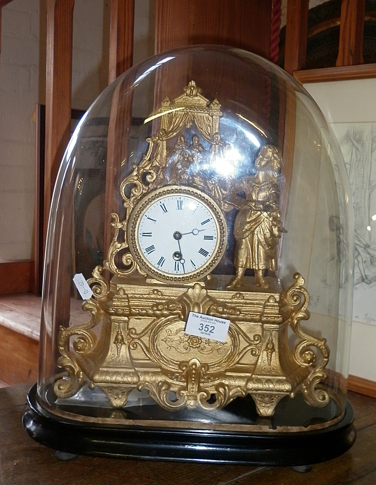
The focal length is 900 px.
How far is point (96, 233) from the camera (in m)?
0.874
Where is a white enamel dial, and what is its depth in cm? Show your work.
Pixel: (178, 234)
Opposite edges: (139, 263), (217, 206)
Size in the image = sqrt((217 - 139)^2 + (263 - 206)^2) = 97 px
Real size: about 8.9 cm
Distance from the camera = focal length * real size / size in the image = 900 * 8.9 / 97 = 82.6 cm
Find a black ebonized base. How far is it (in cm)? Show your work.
Pixel: (189, 440)
Opposite edges: (25, 428), (347, 447)
Size in the image = sqrt((347 - 25)^2 + (447 - 428)^2) = 323 px
Real size: about 28.1 cm
Distance from the camera = focal length * real size / size in the image = 900 * 28.1 / 323 = 78.3 cm
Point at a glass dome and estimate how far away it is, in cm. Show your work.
Pixel: (200, 252)
Opposite edges: (185, 427), (214, 48)
Size in the image = sqrt((214 - 185)^2 + (427 - 48)^2) = 380 px
Real size: about 35.5 cm
Distance from the camera = focal length * real size / size in the image = 900 * 35.5 / 380 = 84.1 cm
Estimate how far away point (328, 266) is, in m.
0.903
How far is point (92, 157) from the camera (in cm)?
87.4
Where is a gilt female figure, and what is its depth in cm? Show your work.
Pixel: (258, 218)
Opposite edges: (254, 283), (268, 145)
Size in the image = sqrt((268 - 254)^2 + (283 - 145)^2) = 139 px
Real size: about 12.9 cm
Distance from the camera = focal length * real size / size in the image = 900 * 12.9 / 139 = 83.5 cm
